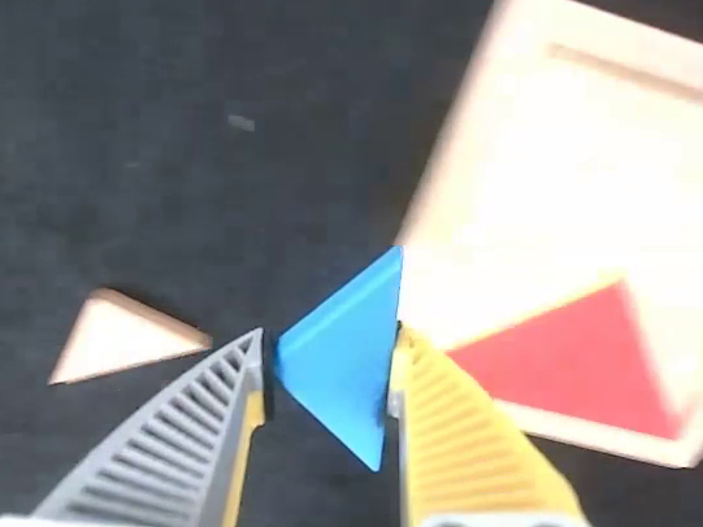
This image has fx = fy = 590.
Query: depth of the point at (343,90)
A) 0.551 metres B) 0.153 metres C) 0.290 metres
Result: B
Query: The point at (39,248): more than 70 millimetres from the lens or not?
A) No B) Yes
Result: B
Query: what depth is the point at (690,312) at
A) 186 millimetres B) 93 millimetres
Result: A
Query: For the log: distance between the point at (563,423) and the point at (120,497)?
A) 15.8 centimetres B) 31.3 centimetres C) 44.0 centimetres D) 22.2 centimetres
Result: A
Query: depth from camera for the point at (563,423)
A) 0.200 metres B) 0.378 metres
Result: A
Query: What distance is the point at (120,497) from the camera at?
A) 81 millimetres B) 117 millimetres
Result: A
